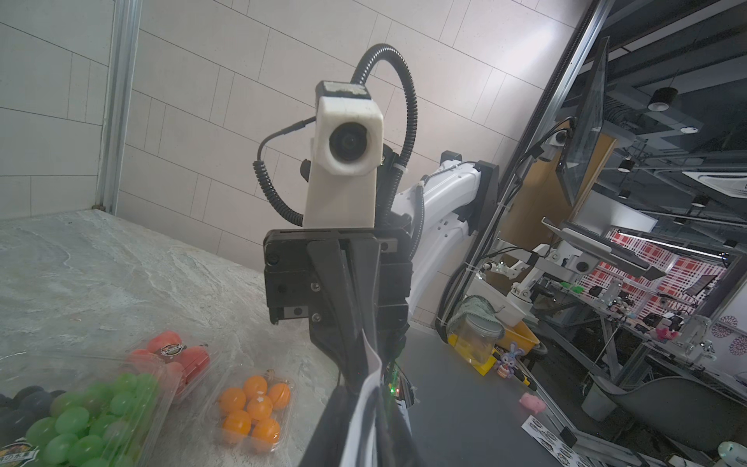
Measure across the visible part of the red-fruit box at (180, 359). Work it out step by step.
Physical size ≈ 9.0 cm
Opposite edges: (153, 334), (202, 379)
Apparent size = √((202 - 153)² + (379 - 334)²) = 67 px
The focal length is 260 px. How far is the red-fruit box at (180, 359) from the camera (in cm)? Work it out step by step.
Depth = focal length · physical size / apparent size = 260 · 9.0 / 67 = 34.9 cm
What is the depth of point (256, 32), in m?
0.60
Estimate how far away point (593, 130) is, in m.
0.60
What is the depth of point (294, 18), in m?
0.59
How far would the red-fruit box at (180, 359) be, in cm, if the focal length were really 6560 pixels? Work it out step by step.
Depth = focal length · physical size / apparent size = 6560 · 9.0 / 67 = 881.2 cm
